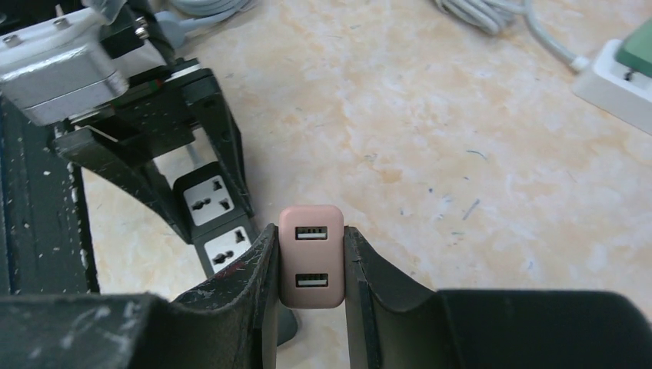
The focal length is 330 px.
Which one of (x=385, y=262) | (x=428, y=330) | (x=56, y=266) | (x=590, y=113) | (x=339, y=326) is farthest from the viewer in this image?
(x=590, y=113)

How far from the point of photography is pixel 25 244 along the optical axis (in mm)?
298

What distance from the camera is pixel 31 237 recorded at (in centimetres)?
30.0

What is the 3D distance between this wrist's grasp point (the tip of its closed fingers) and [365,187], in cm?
16.3

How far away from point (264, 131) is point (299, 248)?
0.719 feet

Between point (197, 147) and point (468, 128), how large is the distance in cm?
26.4

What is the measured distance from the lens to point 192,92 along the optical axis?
7.65 inches

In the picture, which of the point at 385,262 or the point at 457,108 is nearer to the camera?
the point at 385,262

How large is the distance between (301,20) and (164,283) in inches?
11.83

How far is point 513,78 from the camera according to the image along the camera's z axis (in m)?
0.335

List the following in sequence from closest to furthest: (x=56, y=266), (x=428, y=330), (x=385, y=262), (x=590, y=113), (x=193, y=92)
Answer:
(x=428, y=330) → (x=385, y=262) → (x=193, y=92) → (x=56, y=266) → (x=590, y=113)

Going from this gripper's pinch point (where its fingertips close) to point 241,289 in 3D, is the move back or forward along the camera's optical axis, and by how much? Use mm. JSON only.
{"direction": "back", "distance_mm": 70}

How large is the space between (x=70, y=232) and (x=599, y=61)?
511mm

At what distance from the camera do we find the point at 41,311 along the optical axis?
3.3 centimetres

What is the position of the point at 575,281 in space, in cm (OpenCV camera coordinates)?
(20.9, 8.0, 27.6)

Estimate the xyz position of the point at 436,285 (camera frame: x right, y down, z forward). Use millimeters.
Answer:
(92, 83, 278)

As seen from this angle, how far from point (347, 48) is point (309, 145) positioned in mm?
119

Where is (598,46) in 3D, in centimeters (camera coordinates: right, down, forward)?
(28.5, -14.7, 34.4)

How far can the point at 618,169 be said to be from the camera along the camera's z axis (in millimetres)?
303

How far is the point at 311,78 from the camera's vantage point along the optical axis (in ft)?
1.126

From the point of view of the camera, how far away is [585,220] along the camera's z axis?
29.0 centimetres

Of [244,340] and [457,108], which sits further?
[457,108]

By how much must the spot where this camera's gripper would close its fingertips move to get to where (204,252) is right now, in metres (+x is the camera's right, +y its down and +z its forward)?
(-0.092, 0.031, 0.113)

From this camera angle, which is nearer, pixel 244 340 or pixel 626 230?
pixel 244 340

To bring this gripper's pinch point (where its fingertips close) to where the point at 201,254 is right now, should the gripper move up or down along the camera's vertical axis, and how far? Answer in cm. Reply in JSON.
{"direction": "down", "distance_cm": 3.3}

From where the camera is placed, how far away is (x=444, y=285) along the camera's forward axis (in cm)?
27.8

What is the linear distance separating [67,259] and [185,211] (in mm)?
126
